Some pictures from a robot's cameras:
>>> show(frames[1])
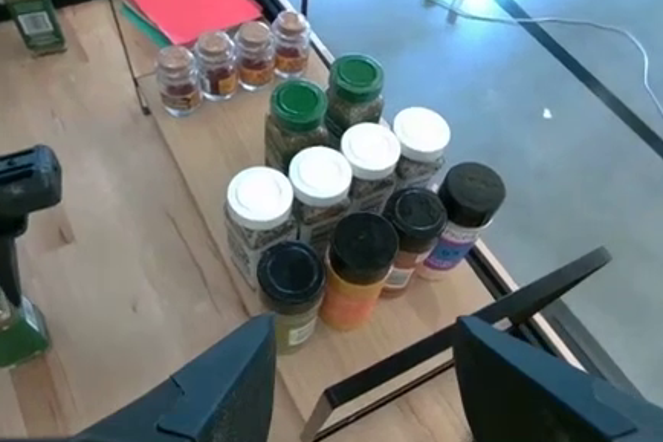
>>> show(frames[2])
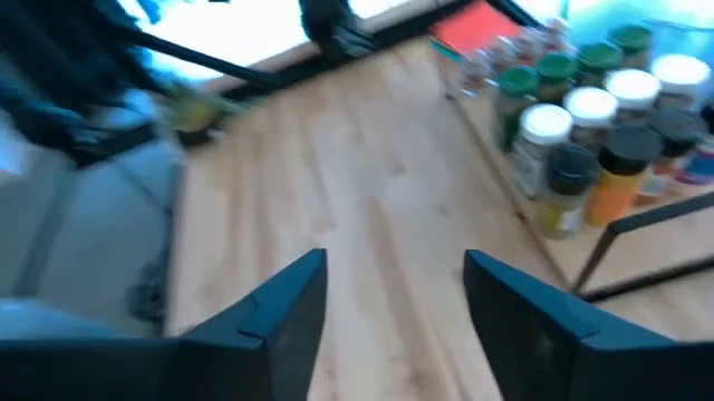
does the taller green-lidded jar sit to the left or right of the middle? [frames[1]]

left

